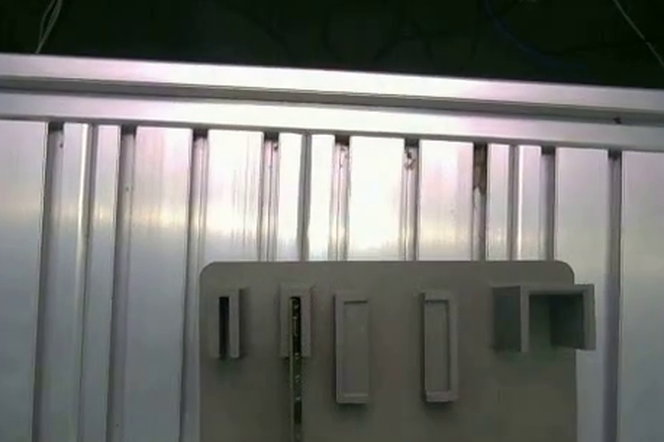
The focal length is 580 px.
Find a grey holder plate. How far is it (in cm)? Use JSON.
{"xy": [440, 368], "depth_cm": 30.5}
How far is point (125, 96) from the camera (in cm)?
31.9
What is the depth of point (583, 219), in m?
0.330
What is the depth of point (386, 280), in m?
0.312
